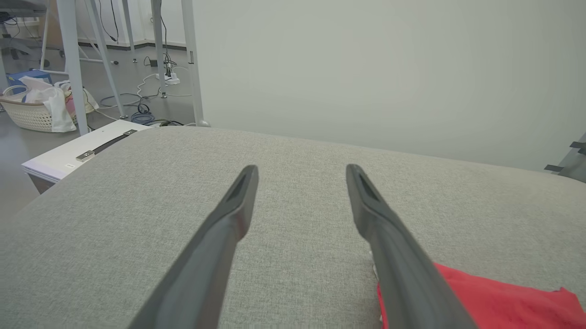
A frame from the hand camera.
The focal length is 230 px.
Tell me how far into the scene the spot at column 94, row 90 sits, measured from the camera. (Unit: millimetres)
1505 millimetres, roughly.
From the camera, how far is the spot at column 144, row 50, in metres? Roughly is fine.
The depth is 2.53 metres.
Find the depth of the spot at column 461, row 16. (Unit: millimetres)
Roughly 494 millimetres.
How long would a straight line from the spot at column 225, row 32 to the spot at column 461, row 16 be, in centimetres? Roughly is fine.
Close to 57 centimetres.
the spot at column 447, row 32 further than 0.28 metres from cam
yep
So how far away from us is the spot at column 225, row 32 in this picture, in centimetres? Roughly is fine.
I'd estimate 58 centimetres.
